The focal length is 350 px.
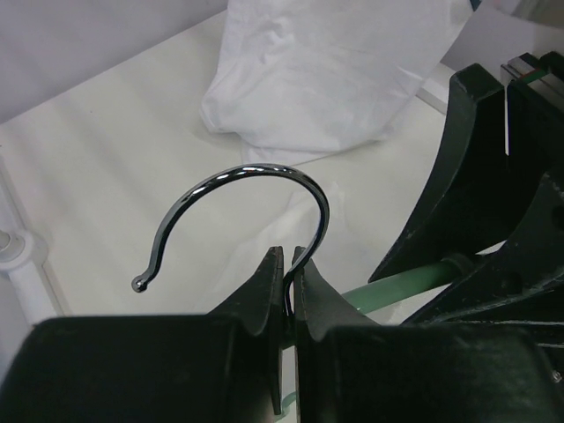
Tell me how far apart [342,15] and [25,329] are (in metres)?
0.546

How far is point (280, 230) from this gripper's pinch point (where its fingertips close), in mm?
307

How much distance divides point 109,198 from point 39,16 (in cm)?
29.6

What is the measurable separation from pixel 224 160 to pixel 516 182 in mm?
420

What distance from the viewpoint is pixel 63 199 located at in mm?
482

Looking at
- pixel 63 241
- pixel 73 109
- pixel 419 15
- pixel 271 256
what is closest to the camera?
pixel 271 256

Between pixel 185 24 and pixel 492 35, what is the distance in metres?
0.554

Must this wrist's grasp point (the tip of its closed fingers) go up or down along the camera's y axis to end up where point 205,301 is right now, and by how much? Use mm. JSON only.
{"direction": "down", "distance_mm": 88}

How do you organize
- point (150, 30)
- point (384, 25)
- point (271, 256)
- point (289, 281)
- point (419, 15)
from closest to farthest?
point (289, 281)
point (271, 256)
point (419, 15)
point (384, 25)
point (150, 30)

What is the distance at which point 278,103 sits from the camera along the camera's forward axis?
19.32 inches

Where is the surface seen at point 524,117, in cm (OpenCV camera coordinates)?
(8.1, -3.2, 11.5)

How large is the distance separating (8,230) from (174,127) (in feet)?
0.861

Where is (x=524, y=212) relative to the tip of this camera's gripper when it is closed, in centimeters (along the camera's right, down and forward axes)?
(10.9, -1.9, 0.8)

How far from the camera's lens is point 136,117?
0.557 meters

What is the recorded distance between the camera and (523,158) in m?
0.129

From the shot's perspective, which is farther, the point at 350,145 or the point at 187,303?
the point at 350,145

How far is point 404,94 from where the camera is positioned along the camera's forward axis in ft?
1.380

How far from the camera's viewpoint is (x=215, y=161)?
512 mm

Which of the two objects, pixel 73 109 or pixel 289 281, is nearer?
pixel 289 281

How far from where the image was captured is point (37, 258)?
424 millimetres

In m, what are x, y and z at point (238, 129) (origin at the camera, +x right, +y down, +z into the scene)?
(-0.068, -0.118, 0.488)

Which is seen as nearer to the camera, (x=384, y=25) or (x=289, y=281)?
(x=289, y=281)

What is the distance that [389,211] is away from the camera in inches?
18.48

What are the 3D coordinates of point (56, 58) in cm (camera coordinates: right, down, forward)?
(-37.5, -25.0, 55.5)

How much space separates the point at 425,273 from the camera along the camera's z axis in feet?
0.520

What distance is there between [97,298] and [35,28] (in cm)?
41.8

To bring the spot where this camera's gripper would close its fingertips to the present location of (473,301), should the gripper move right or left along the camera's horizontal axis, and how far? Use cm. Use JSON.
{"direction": "right", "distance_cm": 7.1}
